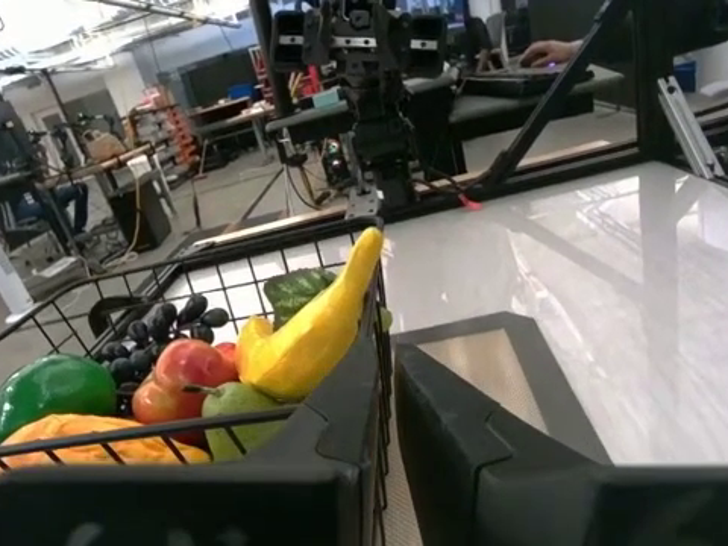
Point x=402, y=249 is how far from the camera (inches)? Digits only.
19.0
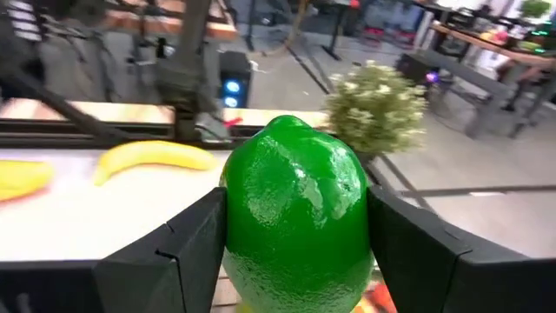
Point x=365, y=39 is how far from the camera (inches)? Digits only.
186.8
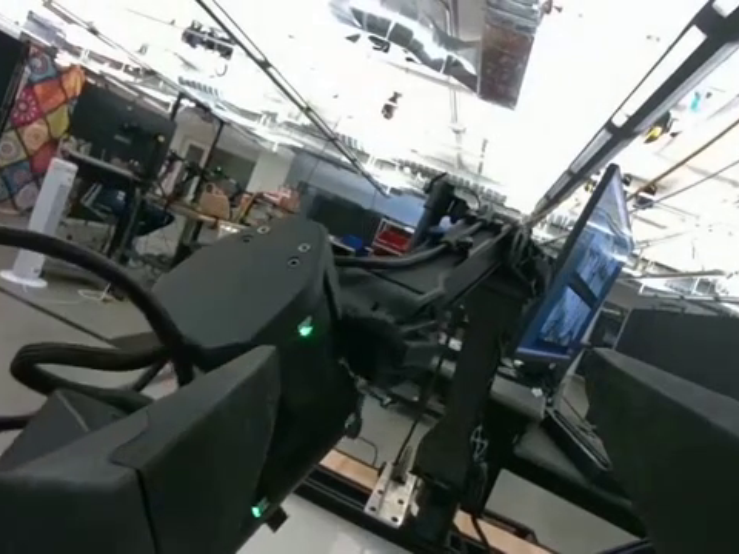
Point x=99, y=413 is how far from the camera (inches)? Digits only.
7.4
